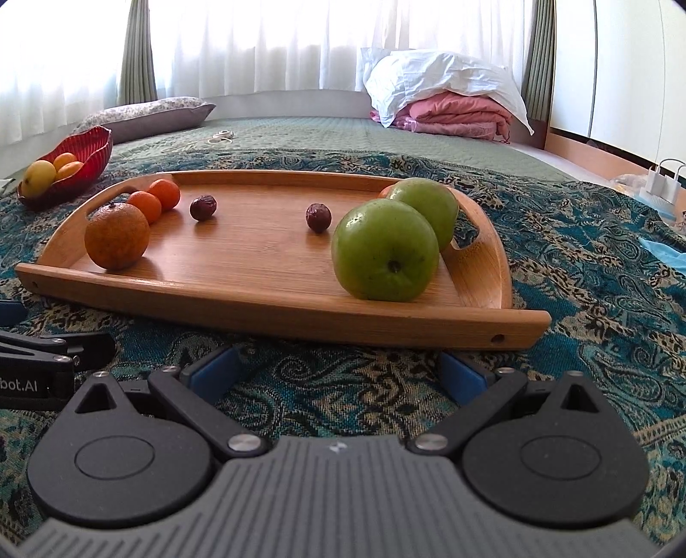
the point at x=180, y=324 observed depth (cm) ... 16.6
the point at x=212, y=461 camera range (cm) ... 5.0
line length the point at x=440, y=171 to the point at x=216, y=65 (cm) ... 158.0
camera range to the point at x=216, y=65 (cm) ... 138.5
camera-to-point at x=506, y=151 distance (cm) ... 98.1
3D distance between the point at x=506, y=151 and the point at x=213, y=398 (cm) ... 119.4
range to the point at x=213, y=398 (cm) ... 10.3
